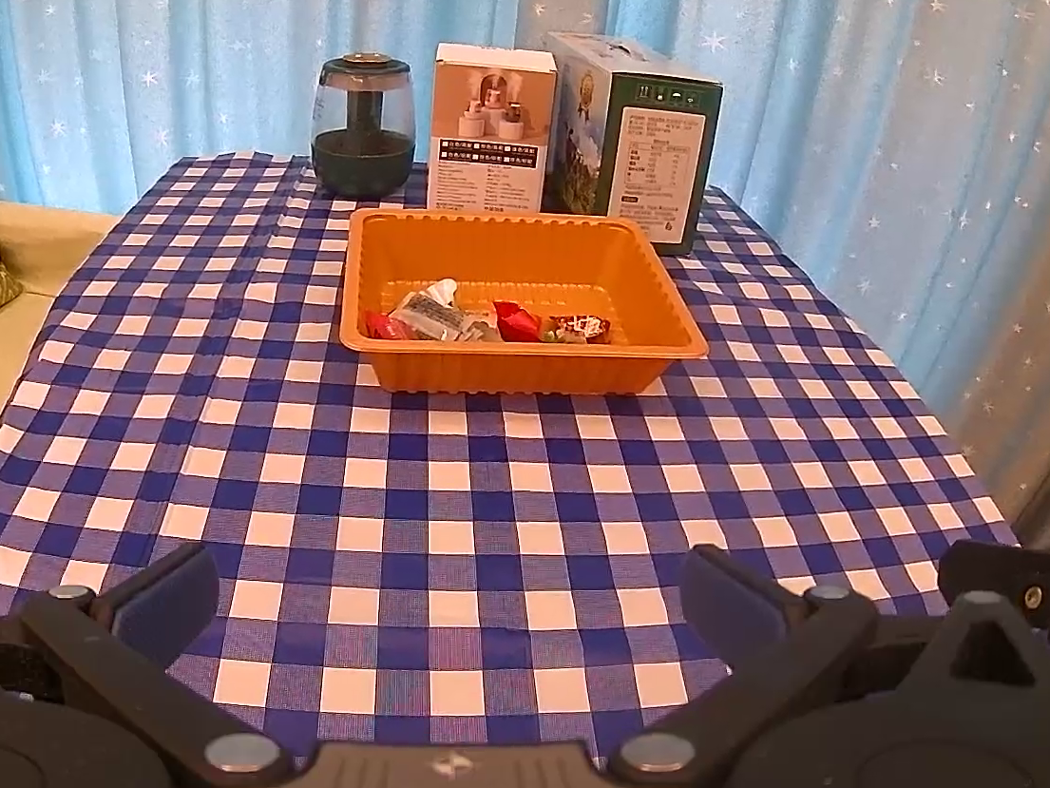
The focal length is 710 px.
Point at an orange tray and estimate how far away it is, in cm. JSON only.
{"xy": [523, 371], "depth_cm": 53.0}
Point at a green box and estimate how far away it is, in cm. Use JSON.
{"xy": [637, 143], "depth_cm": 68.8}
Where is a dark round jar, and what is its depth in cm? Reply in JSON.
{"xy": [363, 125], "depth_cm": 81.9}
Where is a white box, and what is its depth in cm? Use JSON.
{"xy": [491, 128], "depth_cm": 76.0}
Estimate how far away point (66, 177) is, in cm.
128.5
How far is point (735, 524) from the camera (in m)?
0.454
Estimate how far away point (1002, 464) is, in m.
1.129
